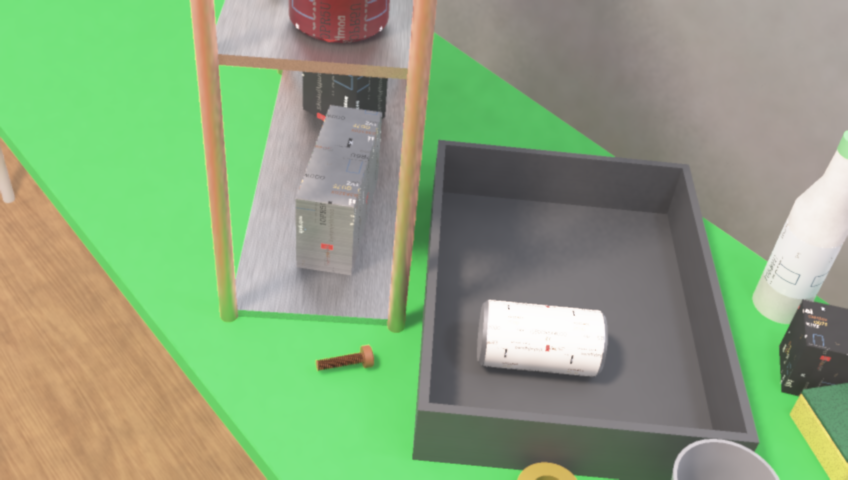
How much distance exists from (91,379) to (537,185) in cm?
125.6

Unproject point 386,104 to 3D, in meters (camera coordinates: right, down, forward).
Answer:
(-0.051, -0.184, 1.270)

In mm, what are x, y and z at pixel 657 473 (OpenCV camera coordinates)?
(214, 214, 857)

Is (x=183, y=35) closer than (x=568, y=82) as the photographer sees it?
Yes

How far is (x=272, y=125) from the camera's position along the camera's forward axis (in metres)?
1.213

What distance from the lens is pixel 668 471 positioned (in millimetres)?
854

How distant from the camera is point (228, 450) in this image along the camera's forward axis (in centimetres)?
188.9

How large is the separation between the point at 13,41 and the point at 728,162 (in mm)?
1049

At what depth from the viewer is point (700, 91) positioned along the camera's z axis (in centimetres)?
137.7

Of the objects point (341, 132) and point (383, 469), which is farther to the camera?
point (341, 132)

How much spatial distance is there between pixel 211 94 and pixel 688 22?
816mm

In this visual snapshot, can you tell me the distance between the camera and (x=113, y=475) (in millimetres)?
1826

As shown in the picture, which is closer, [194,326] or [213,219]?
[213,219]

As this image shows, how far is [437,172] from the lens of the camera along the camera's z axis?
1064 millimetres

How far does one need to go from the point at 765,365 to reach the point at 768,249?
17.61 inches

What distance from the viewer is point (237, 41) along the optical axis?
0.783m

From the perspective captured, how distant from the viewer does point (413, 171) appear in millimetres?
835
